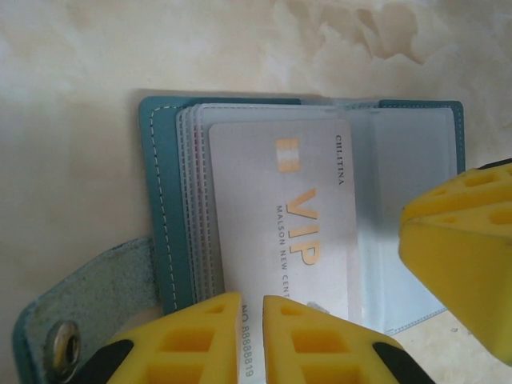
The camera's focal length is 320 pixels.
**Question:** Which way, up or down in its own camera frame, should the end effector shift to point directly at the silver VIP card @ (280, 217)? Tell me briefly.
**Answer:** Direction: up.

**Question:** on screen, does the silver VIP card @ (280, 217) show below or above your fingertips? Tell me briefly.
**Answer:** The silver VIP card @ (280, 217) appears above the fingertips in the photo.

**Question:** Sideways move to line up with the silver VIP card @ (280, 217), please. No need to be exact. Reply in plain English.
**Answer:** 1 centimetre to the right to line up with the silver VIP card @ (280, 217).

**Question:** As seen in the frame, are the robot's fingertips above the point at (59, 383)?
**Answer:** Yes.

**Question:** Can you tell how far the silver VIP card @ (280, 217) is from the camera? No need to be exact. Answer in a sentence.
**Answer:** Its depth is about 11 centimetres.

